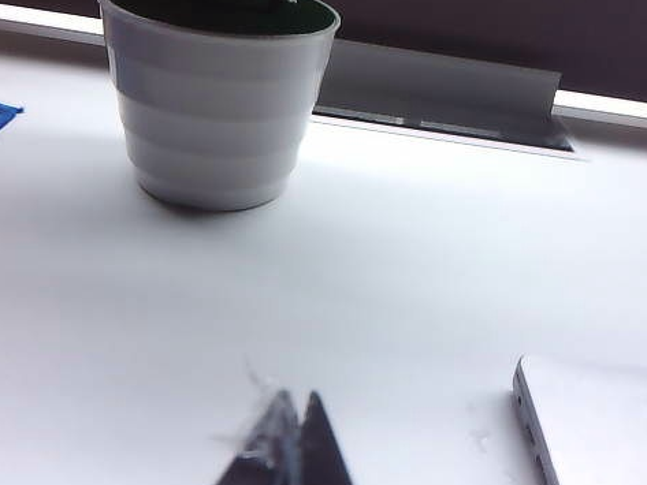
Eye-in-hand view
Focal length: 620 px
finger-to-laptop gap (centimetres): 24.5
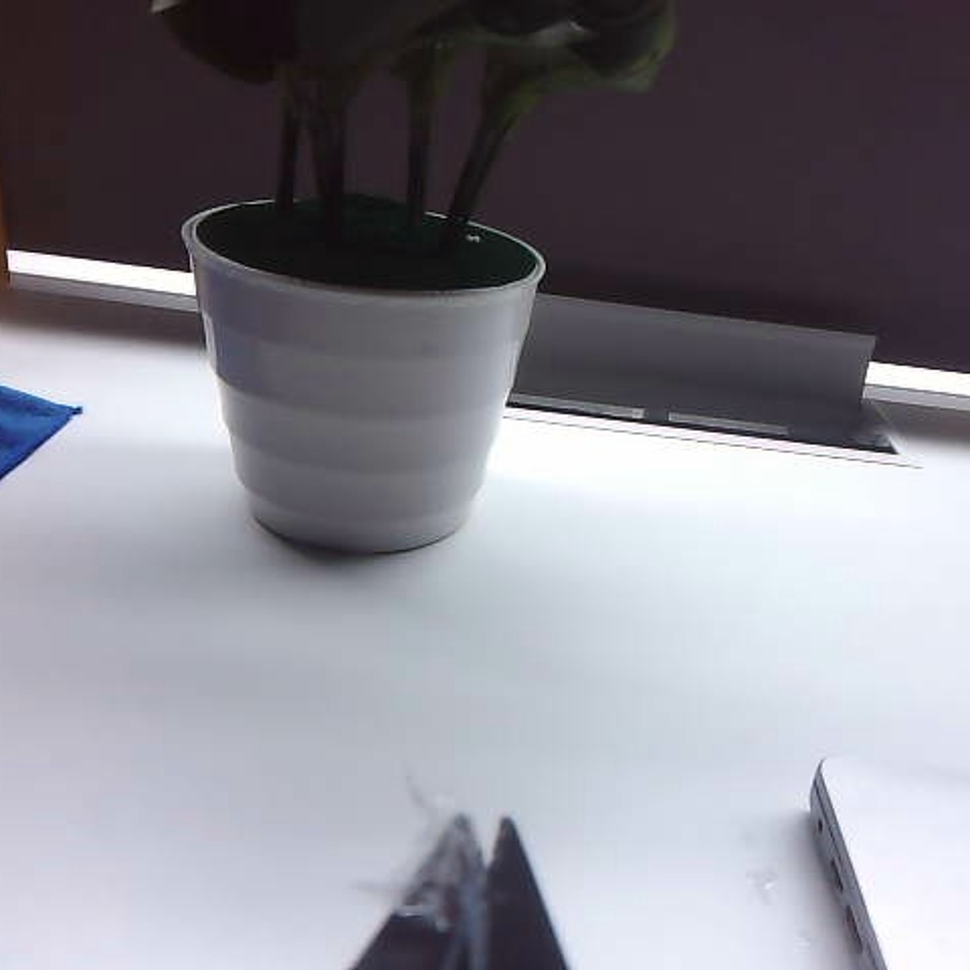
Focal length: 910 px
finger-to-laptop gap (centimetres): 24.5
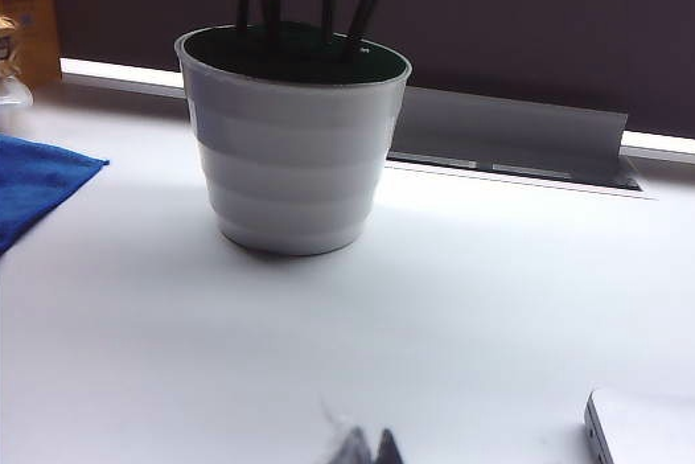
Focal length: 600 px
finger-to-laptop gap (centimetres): 24.5
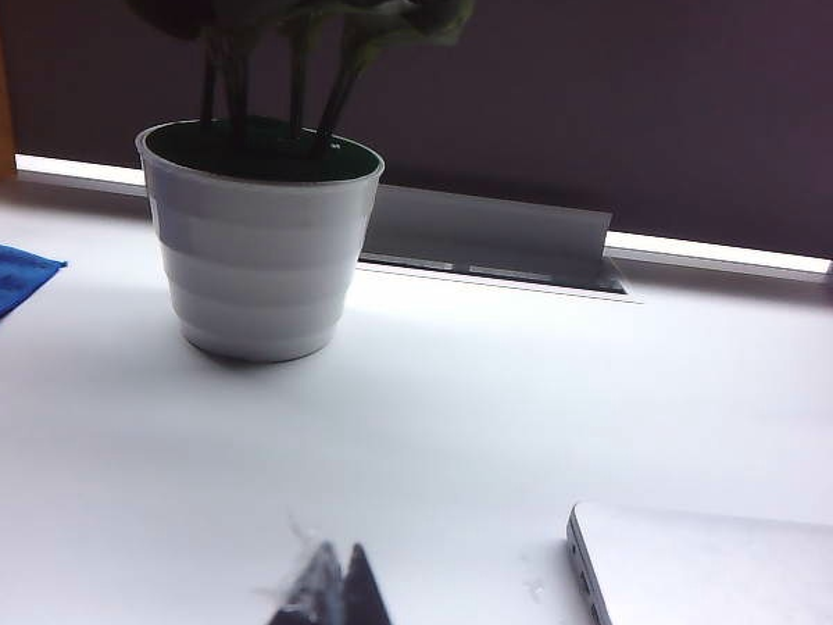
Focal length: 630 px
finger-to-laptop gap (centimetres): 24.5
